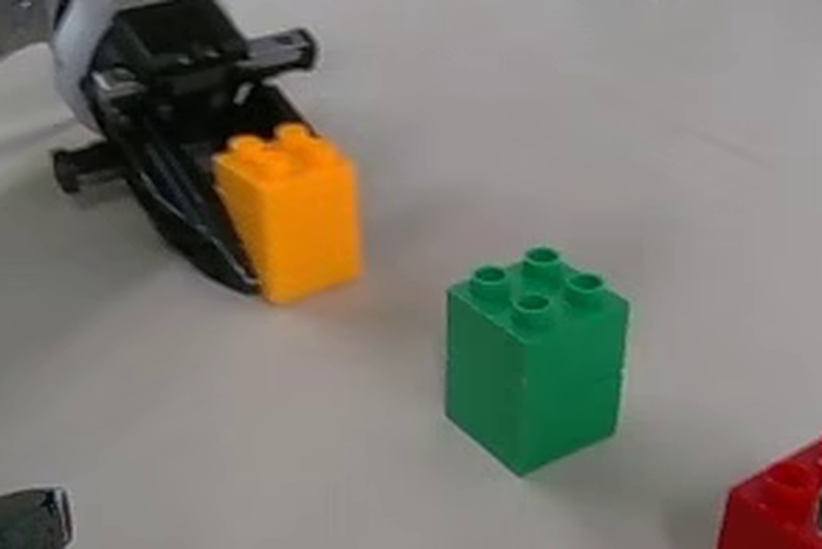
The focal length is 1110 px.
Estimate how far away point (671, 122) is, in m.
0.445
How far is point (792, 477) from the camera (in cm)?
20.8
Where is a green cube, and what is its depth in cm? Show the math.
Pixel: (533, 353)
Edge pixels: (537, 249), (537, 468)
Size in pixels = 468 - 249 = 219 px
Actual size ≈ 5.3 cm
Distance = focal length × actual size / size in pixels = 1110 × 5.3 / 219 = 26.9 cm
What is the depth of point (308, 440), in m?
0.286
